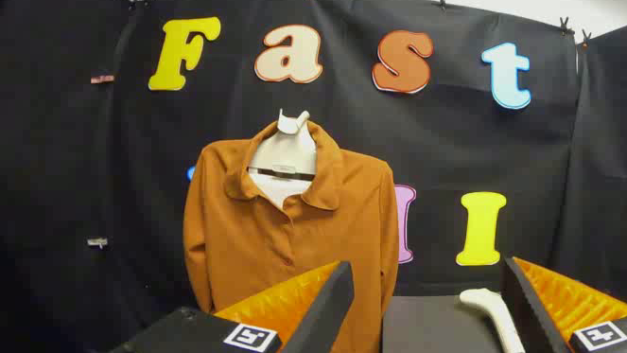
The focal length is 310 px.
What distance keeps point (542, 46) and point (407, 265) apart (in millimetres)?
1134

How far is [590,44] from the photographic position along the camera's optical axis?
802 millimetres

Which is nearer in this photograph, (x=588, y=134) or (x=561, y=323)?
(x=561, y=323)

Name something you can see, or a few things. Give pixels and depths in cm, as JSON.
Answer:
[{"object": "white garment steamer handle", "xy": [505, 332], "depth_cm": 40.4}, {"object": "white mannequin torso", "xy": [288, 147], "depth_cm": 58.9}, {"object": "orange-brown collared shirt", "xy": [292, 236], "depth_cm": 57.5}]

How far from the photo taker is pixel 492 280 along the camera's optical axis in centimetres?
96.2

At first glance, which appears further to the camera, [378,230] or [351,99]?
[351,99]

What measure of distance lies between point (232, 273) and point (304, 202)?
232mm

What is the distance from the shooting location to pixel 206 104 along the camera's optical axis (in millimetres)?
1018

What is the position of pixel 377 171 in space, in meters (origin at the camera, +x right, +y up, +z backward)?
(0.122, 0.010, -0.584)

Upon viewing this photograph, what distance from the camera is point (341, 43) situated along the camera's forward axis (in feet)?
3.190

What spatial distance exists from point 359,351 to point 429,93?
90.3 centimetres

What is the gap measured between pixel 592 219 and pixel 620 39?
0.857 meters

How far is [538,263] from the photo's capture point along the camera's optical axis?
0.958 metres

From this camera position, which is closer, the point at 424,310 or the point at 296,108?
the point at 424,310

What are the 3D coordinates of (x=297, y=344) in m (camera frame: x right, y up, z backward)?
(-0.012, -0.063, -0.089)

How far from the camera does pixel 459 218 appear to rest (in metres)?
0.964

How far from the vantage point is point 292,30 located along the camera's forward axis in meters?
0.977

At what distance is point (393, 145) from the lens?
3.171 feet
